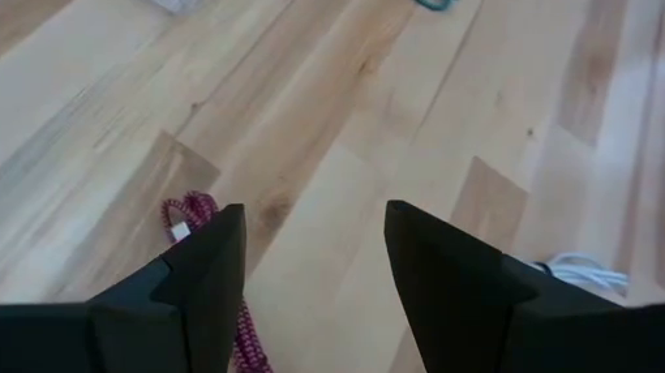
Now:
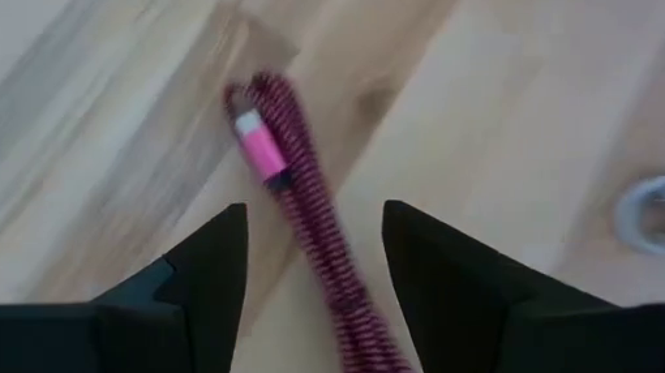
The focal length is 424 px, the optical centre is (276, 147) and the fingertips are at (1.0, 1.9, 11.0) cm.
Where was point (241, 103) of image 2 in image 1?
[176, 214]
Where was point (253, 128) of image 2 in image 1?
[184, 235]
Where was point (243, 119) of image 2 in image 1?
[177, 227]
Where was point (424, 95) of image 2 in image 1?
[311, 209]
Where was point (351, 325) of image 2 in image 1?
out of view
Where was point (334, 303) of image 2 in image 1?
[242, 370]
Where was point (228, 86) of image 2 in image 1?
[165, 200]
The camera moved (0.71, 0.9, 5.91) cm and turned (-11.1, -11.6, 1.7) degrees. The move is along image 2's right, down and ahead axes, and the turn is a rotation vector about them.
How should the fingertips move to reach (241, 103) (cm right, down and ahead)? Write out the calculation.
In image 1: (176, 214)
Lens distortion: small
With the camera's turn undone = (176, 214) rotated by (11.1, 11.6, -1.7) degrees = (265, 132)
Disparity in y = 132 - 103 = 29 px
Pixels from centre = 132 - 147 = -15 px
Depth = (focal length * move down - pixels from centre * move ahead) / disparity = (424 * 0.9 - (-15) * 5.91) / 29 = (381.6 - (-88.65)) / 29 = 470.25 / 29 = 16.2 cm
Right of the camera = (x - centre x) * depth / focal length = (241 - 276) * 16.2 / 424 = -1.3 cm
Down from the camera = (y - centre y) * depth / focal length = (103 - 147) * 16.2 / 424 = -1.7 cm
Offset = (right, down, depth) - fingertips = (-1.3, -1.7, 16.2) - (1.0, 1.9, 11.0) = (-2.3, -3.6, 5.2) cm
Is that point where the fingertips would close? no
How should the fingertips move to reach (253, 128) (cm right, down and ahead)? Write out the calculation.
In image 1: (184, 235)
Lens distortion: small
With the camera's turn undone = (184, 235) rotated by (11.1, 11.6, -1.7) degrees = (274, 152)
Disparity in y = 152 - 128 = 24 px
Pixels from centre = 152 - 147 = 5 px
Depth = (focal length * move down - pixels from centre * move ahead) / disparity = (424 * 0.9 - 5 * 5.91) / 24 = (381.6 - 29.55) / 24 = 352.05 / 24 = 14.7 cm
Right of the camera = (x - centre x) * depth / focal length = (253 - 276) * 14.7 / 424 = -0.8 cm
Down from the camera = (y - centre y) * depth / focal length = (128 - 147) * 14.7 / 424 = -0.7 cm
Offset = (right, down, depth) - fingertips = (-0.8, -0.7, 14.7) - (1.0, 1.9, 11.0) = (-1.8, -2.6, 3.7) cm
Is that point where the fingertips would close? no
